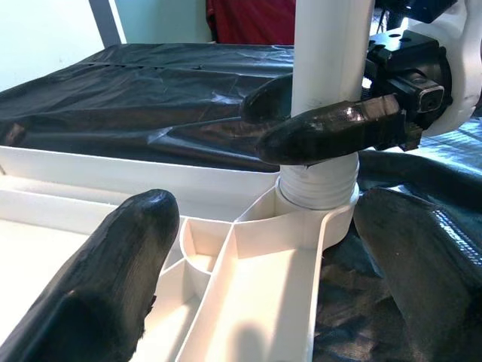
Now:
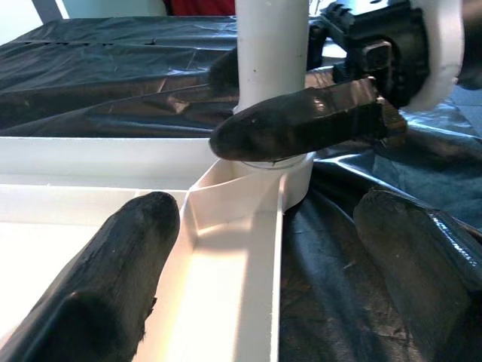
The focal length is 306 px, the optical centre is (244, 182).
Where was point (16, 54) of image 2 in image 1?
[81, 74]
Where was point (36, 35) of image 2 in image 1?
[98, 57]
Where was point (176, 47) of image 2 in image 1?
[220, 72]
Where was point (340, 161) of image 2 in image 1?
hidden
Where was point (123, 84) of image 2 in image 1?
[171, 104]
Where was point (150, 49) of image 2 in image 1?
[196, 73]
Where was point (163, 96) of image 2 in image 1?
[206, 118]
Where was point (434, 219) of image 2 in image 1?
on the gripper
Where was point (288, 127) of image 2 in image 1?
moved
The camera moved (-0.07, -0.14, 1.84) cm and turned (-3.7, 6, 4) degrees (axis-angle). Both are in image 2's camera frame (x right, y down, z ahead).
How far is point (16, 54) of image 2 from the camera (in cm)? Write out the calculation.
In image 1: (81, 74)
Lens distortion: small
With the camera's turn undone = (81, 74) rotated by (3.7, -6, -4) degrees = (24, 57)
Disparity in x = 24 − 16 = 8 px, too small to triangulate
Depth ≈ 47.2 cm
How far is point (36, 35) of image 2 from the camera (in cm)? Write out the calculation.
In image 1: (98, 57)
Lens distortion: small
With the camera's turn undone = (98, 57) rotated by (3.7, -6, -4) degrees = (41, 37)
Disparity in x = 41 − 36 = 5 px, too small to triangulate
Depth ≈ 54.2 cm
